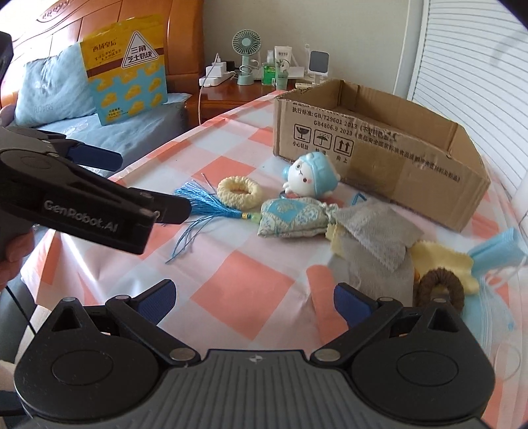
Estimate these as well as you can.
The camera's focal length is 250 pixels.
**Question:** Tell me the distance from the viewpoint to the blue patterned pouch. In mm, please.
**Answer:** 201 mm.

**Question:** What is the longest measurement of the blue patterned pouch? In mm, please.
**Answer:** 60 mm.

**Question:** What's the distance to the yellow cloth near (429, 255) from the camera position? In mm, please.
**Answer:** 171 mm.

